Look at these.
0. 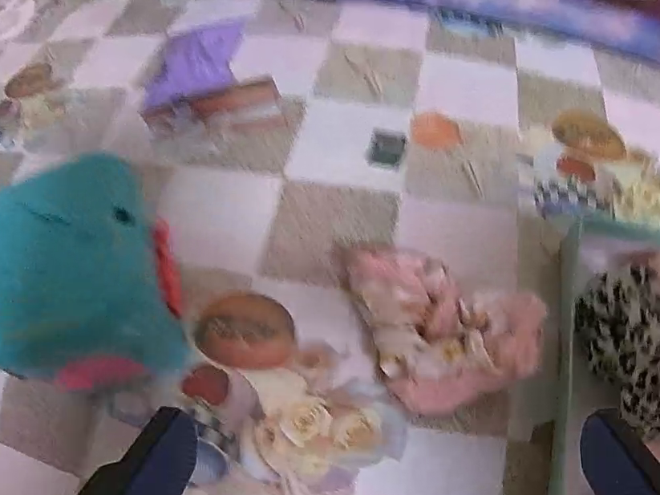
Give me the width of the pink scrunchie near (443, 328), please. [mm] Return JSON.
{"value_mm": 79}
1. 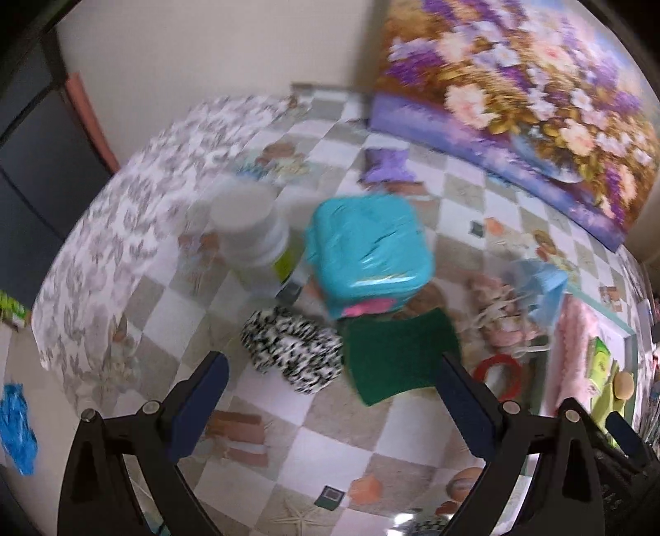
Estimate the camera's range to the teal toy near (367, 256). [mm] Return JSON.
{"value_mm": 162}
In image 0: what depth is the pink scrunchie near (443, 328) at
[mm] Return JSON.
{"value_mm": 209}
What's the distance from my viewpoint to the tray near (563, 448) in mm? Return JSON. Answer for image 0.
{"value_mm": 186}
